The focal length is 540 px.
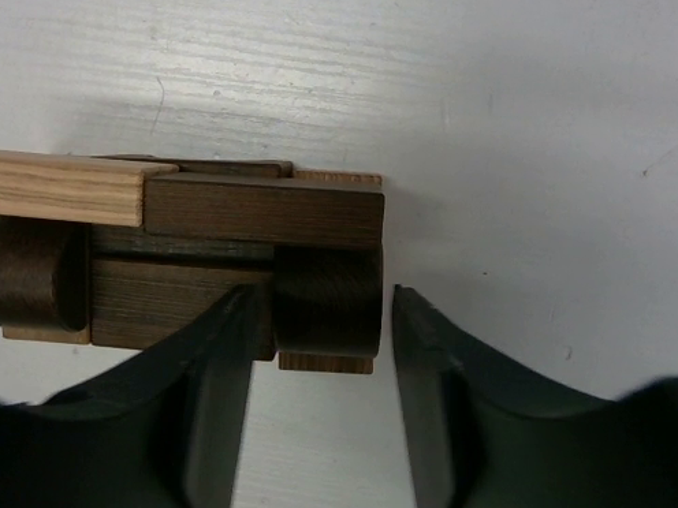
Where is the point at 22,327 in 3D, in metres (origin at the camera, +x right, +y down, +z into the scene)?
(-0.096, 0.022, 0.160)

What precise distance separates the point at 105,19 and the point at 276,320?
4.71 inches

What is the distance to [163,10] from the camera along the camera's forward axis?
0.580 feet

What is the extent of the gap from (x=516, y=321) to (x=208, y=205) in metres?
0.120

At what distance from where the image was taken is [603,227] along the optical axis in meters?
0.187

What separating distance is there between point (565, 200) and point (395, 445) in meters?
0.108

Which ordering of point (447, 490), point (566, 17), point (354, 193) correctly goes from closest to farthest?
point (447, 490), point (354, 193), point (566, 17)

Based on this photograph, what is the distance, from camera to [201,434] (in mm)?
93

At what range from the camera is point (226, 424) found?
0.113 meters

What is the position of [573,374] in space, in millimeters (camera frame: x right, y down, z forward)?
(84, 43, 198)

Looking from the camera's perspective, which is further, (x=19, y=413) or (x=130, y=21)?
(x=130, y=21)

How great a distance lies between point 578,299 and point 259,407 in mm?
122

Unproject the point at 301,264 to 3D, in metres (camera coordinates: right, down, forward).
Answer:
(-0.010, 0.003, 0.150)

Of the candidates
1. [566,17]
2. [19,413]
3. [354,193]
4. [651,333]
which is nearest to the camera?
[19,413]

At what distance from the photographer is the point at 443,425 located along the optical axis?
8.7 centimetres

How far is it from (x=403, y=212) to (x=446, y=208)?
0.015 m

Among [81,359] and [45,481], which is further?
[81,359]

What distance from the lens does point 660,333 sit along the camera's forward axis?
0.635 ft

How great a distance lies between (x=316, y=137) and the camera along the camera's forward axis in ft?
0.603

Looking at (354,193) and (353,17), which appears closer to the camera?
(354,193)

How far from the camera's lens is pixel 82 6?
0.177 meters

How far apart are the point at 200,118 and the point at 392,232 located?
7.8cm

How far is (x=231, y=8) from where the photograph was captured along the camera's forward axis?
0.176 m
